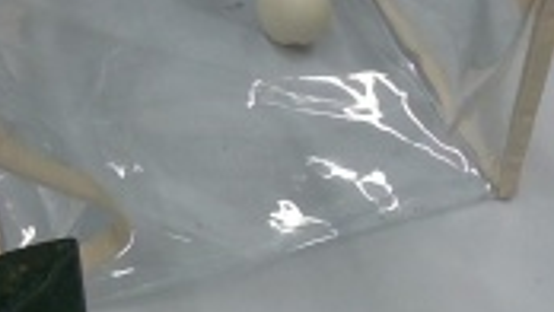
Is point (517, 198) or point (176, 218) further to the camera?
point (517, 198)

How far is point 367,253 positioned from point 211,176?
8.2 centimetres

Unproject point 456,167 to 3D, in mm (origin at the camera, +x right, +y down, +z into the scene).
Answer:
(94, 6, 354)

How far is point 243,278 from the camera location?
0.299 metres

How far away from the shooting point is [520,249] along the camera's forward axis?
32.5cm

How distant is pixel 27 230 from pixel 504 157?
218 millimetres

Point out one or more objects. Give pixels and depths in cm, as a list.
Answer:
- ball (294, 4): 38.0 cm

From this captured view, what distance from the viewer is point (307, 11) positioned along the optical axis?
0.382 metres

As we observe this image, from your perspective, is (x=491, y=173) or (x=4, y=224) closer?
(x=4, y=224)

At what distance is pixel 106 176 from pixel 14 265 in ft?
0.808

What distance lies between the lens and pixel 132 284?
11.48 inches

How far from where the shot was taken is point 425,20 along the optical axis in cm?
42.5

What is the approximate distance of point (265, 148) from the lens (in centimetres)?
34.7

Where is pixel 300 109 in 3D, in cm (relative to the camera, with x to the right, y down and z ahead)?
(1.4, -2.3, 36.7)

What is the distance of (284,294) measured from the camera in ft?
0.972

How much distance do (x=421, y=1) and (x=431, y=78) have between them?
67 millimetres

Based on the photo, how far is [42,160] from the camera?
20.1 centimetres
